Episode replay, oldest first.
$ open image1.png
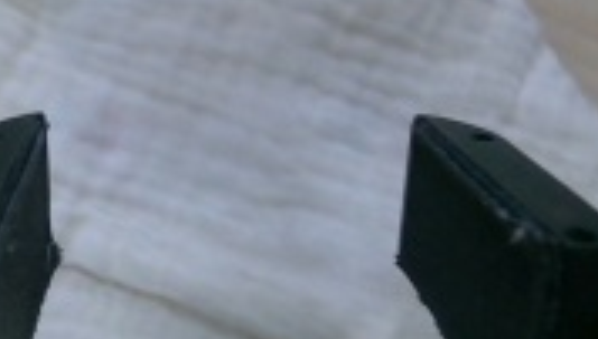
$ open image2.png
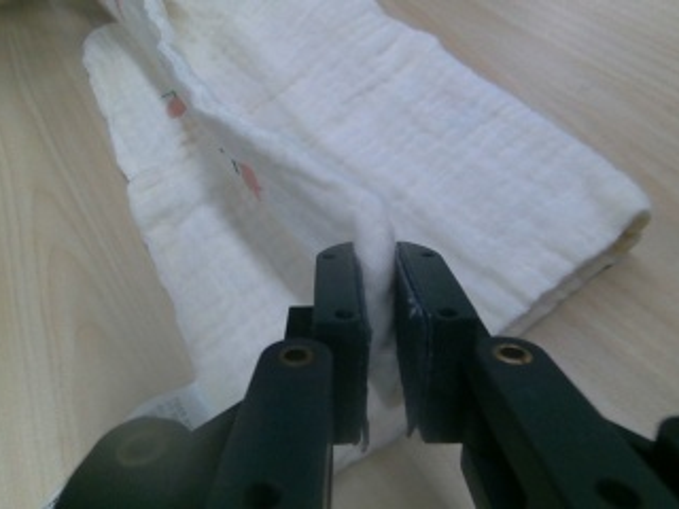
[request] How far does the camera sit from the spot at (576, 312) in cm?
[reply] About 13.2 cm.
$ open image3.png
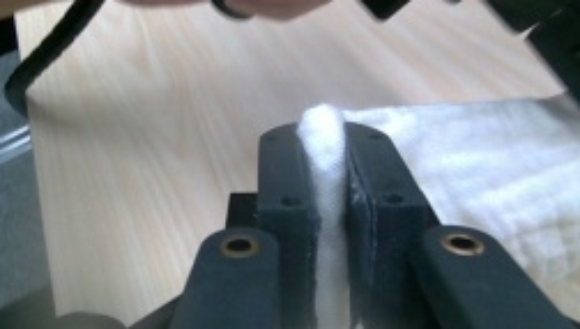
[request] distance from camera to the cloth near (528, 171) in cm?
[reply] About 12.5 cm.
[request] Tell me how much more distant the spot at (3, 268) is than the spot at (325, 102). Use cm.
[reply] About 79.8 cm.
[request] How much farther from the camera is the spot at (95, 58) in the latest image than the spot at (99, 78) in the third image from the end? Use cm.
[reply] 10.5 cm.
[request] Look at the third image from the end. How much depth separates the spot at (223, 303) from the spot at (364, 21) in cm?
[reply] About 3.9 cm.
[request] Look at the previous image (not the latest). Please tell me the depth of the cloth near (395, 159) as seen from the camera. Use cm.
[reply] About 16.7 cm.
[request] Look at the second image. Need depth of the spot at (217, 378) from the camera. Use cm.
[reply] About 13.4 cm.
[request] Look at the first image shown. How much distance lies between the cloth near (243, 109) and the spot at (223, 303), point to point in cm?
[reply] About 5.3 cm.
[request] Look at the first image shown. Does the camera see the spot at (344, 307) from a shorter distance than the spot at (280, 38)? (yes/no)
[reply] Yes.
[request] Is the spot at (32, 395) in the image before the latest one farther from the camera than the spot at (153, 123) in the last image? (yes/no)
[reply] No.
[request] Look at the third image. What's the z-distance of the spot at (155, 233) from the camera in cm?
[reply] About 21.6 cm.
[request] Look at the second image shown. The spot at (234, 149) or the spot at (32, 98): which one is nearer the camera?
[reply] The spot at (234, 149).
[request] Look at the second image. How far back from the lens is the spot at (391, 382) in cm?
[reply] About 9.8 cm.
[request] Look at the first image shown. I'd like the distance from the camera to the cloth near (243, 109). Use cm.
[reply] About 19.3 cm.
